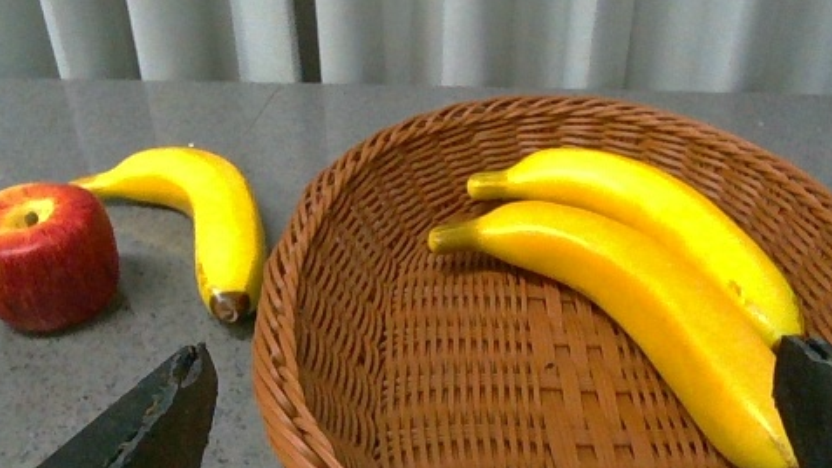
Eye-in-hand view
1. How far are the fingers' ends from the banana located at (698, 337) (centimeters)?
20.7
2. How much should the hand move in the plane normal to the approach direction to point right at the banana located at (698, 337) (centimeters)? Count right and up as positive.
(10.4, -11.6)
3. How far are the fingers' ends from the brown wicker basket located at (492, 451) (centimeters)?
18.6
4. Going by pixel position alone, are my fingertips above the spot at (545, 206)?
no
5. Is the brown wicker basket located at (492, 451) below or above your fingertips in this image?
below
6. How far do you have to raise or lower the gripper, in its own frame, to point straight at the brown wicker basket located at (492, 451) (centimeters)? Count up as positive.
-14.9
